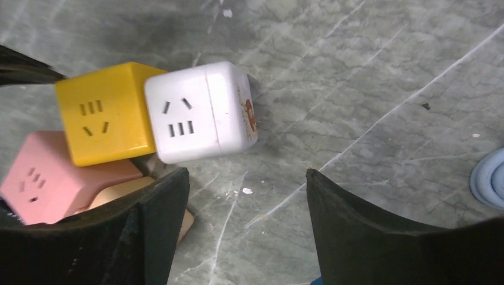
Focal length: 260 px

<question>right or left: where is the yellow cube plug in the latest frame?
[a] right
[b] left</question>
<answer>[b] left</answer>
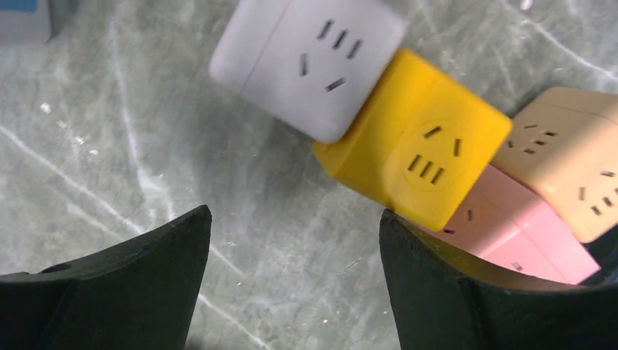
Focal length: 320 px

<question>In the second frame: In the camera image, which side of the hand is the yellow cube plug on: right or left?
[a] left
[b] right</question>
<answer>[b] right</answer>
